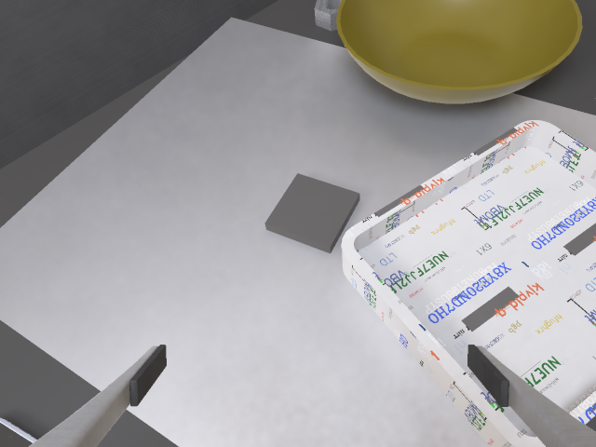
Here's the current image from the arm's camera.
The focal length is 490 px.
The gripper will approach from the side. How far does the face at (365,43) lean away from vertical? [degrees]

48

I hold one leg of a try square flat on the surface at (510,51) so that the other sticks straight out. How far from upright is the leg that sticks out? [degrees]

31

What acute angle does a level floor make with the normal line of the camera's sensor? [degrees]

54

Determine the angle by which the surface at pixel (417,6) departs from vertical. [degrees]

50

